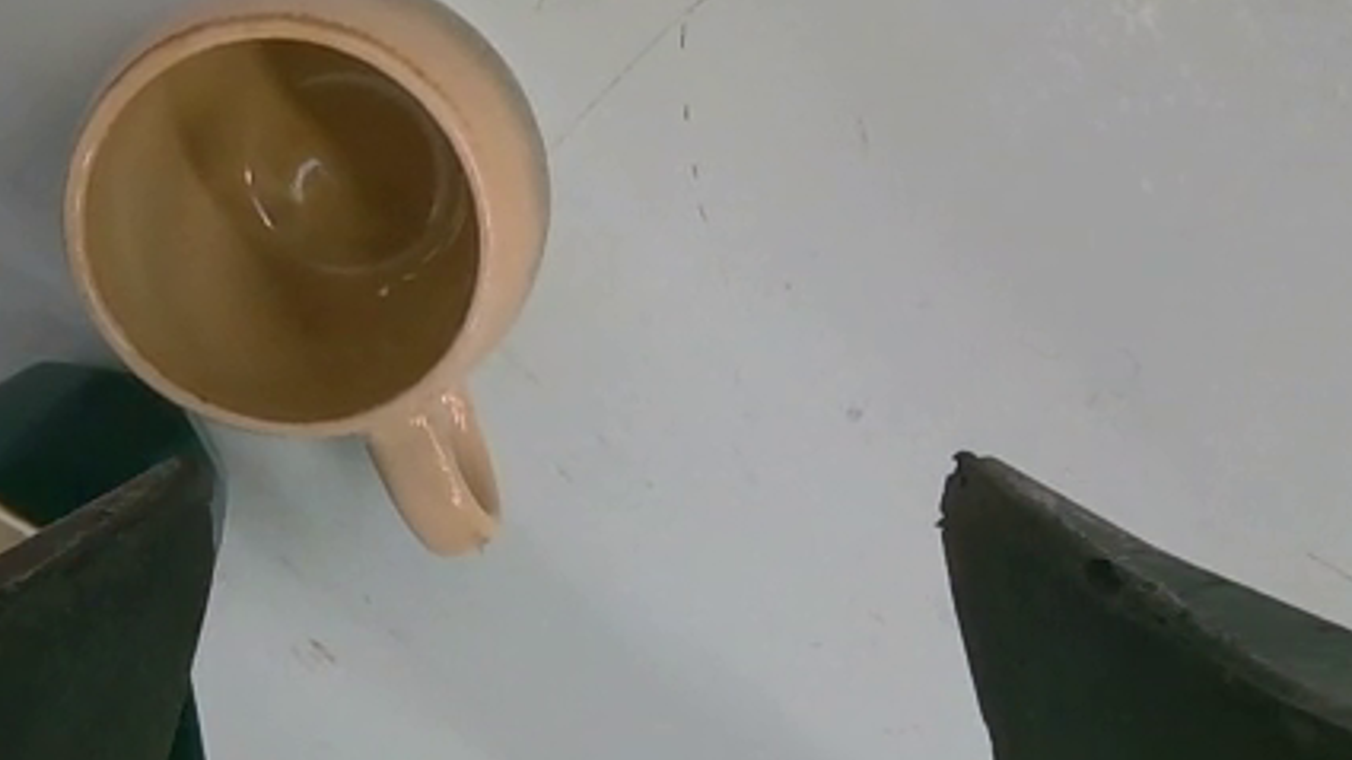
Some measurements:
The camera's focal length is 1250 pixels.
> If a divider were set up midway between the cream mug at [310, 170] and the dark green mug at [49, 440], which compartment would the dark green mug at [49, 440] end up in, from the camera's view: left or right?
Left.
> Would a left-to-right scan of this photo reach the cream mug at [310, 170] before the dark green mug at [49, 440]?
No.
